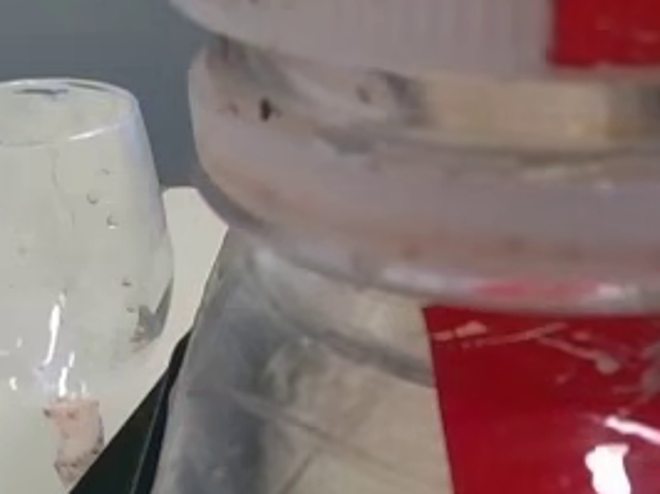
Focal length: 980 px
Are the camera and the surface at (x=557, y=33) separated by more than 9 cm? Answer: No
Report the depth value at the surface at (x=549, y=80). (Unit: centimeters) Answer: Around 6 cm.
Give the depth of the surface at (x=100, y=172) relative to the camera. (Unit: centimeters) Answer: The camera is 27 cm from the surface at (x=100, y=172).
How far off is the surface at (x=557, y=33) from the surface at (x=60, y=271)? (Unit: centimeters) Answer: The distance is about 23 cm.
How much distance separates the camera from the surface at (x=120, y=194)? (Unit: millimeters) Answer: About 276 mm.
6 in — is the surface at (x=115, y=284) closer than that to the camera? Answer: No
